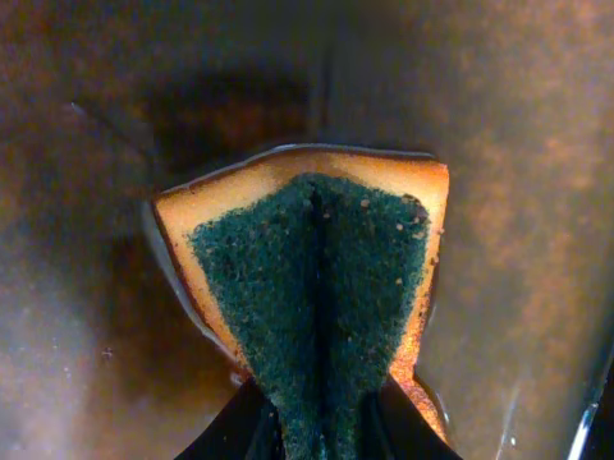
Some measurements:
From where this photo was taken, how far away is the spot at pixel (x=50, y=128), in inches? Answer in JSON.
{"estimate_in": 3.2}

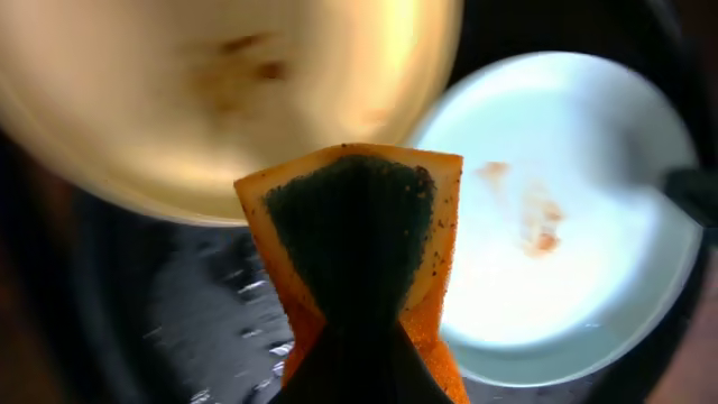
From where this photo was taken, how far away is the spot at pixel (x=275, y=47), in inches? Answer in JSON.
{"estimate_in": 6.7}

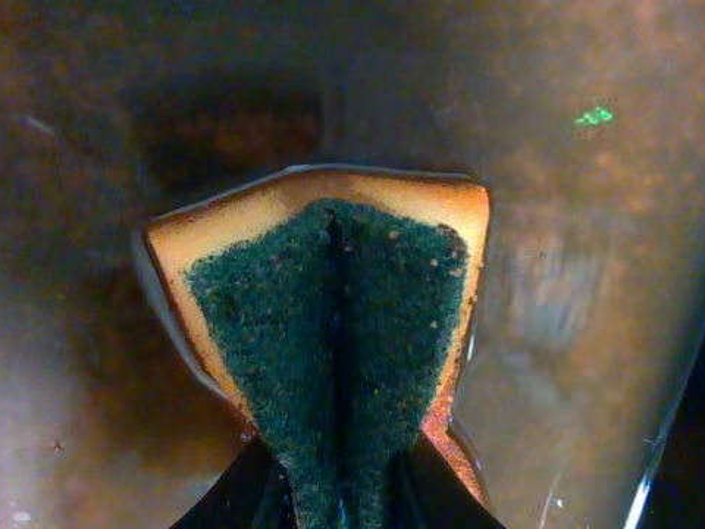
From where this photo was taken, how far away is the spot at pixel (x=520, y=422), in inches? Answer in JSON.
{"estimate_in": 4.5}

